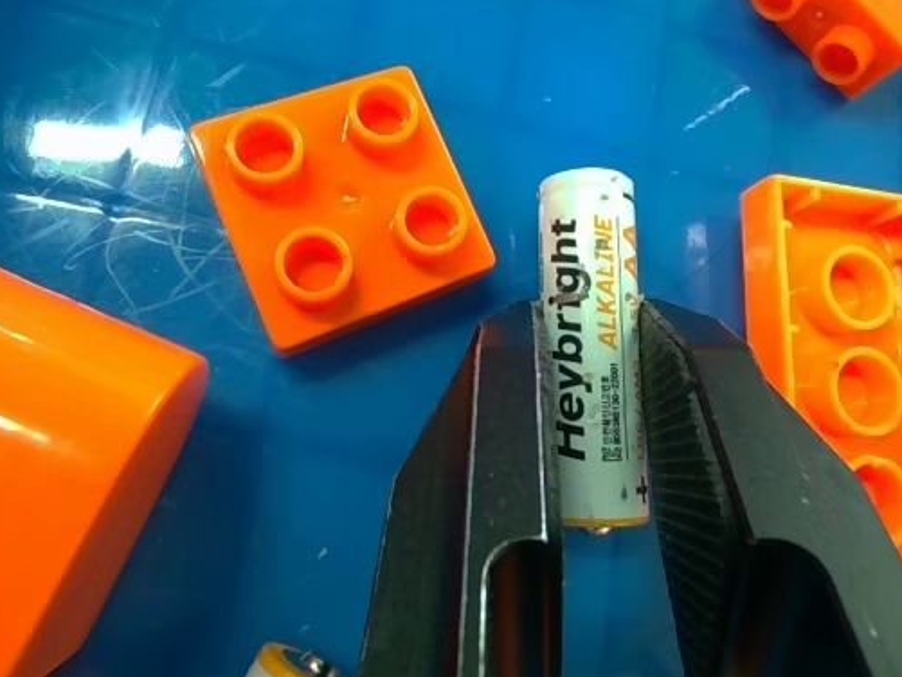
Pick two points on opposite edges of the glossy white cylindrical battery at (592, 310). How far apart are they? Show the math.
Physical span ≈ 5.1 cm
Edge pixels: (583, 170), (606, 529)
Span in pixels = √((606 − 583)² + (529 − 170)²) = 360 px
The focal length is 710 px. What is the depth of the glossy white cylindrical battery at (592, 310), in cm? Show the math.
Depth = focal length × physical span ÷ span in pixels = 710 × 5.1 ÷ 360 = 10.1 cm
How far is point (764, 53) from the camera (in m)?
0.14
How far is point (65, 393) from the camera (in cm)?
6.7
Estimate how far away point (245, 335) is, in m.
0.10
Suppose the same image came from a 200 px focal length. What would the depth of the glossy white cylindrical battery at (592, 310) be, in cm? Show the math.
Depth = focal length × physical span ÷ span in pixels = 200 × 5.1 ÷ 360 = 2.8 cm
